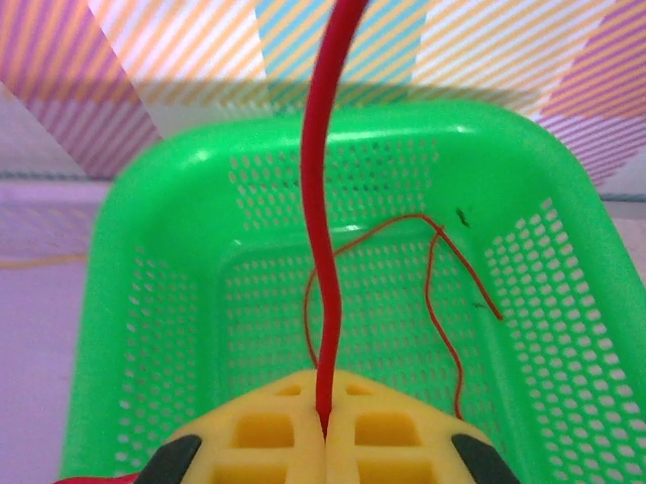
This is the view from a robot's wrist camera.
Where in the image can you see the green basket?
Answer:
(152, 202)
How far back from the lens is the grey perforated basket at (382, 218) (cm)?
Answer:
not visible
